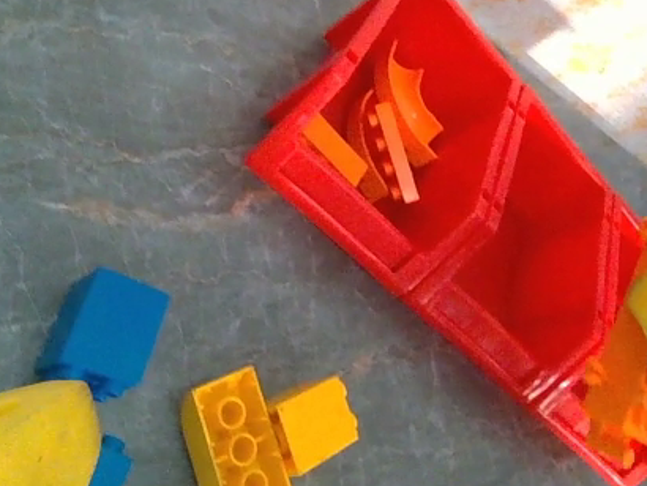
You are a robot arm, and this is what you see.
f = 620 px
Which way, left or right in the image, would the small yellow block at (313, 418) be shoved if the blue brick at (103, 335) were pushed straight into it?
right
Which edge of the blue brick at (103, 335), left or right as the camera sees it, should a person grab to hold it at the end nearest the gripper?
right
